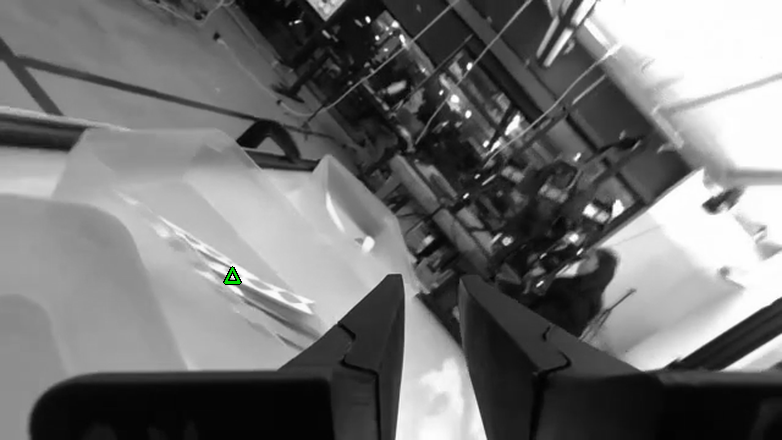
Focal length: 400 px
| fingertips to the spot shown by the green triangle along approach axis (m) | 0.233 |
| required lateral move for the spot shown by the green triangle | left |
